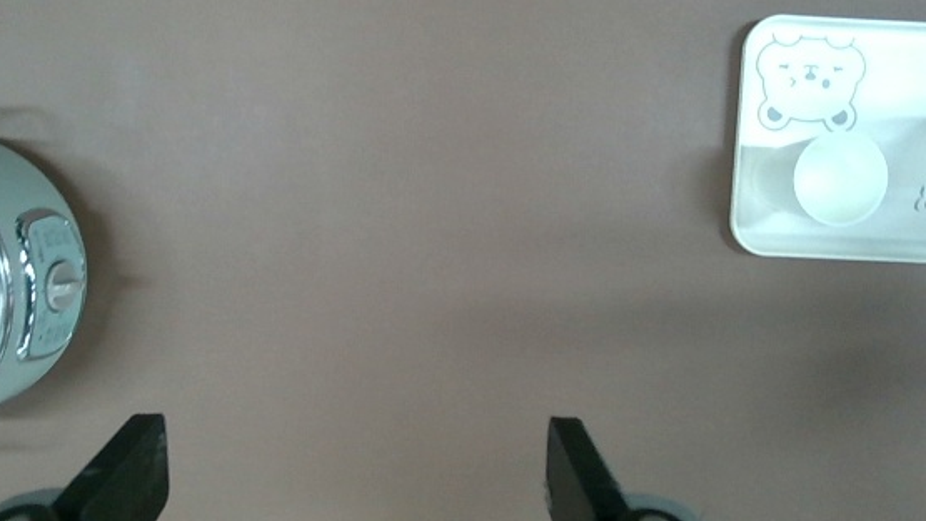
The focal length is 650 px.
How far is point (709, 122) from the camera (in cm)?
60.3
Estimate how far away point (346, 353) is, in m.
0.612
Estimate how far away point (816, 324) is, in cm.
61.4
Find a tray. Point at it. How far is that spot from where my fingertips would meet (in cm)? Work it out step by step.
Where the fingertips would meet: at (356, 452), depth ≈ 16.4 cm
Tray: at (893, 119), depth ≈ 60.2 cm
Ahead = object depth − fingertip depth = 60.2 − 16.4 = 43.8 cm
Right of the fingertips ≈ 47.7 cm
Down from the fingertips ≈ -14.5 cm
Distance = √(ahead² + right² + down²) = √(43.8² + 47.7² + (-14.5)²) = 66.4 cm
